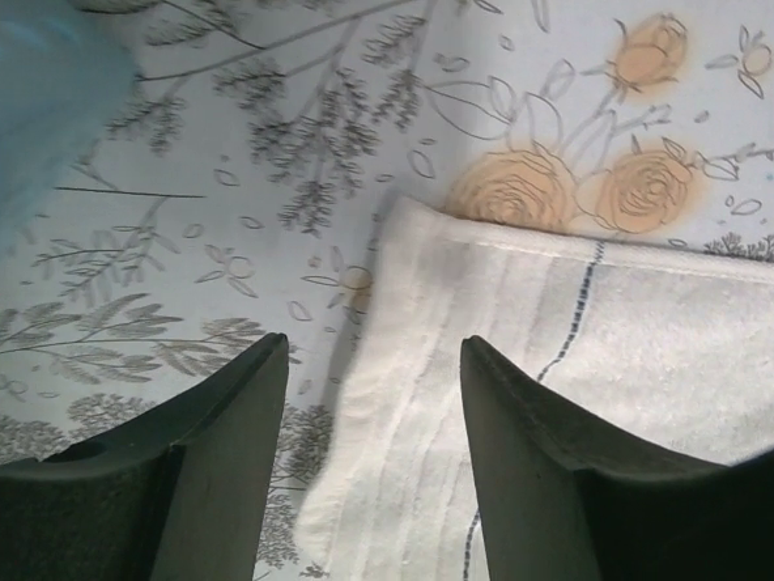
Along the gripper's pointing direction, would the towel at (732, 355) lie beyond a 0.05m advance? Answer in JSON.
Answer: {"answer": false}
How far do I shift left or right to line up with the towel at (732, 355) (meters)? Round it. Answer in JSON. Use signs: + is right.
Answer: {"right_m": 0.13}
